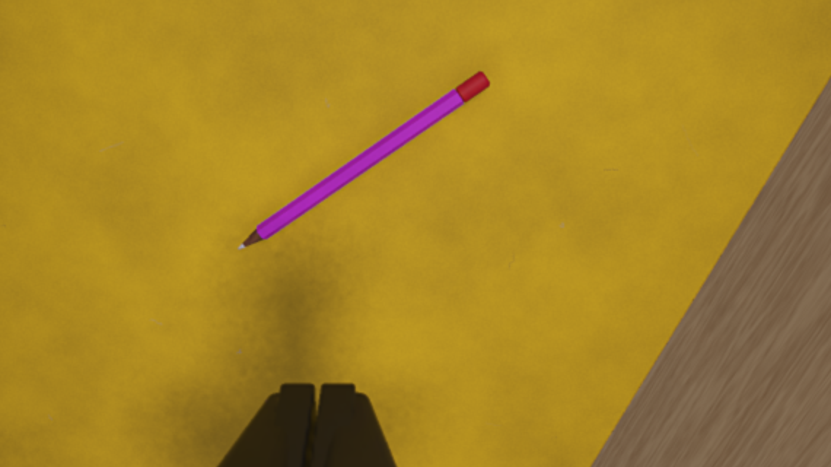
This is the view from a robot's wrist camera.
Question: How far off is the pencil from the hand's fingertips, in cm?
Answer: From the end effector fingertips to the pencil it is 16.8 cm.

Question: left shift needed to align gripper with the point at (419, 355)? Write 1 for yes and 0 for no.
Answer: 0

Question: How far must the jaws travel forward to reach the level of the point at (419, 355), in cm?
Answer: Counting only the direction the gripper points, the point at (419, 355) is ahead of the jaw tips by 16.5 cm.

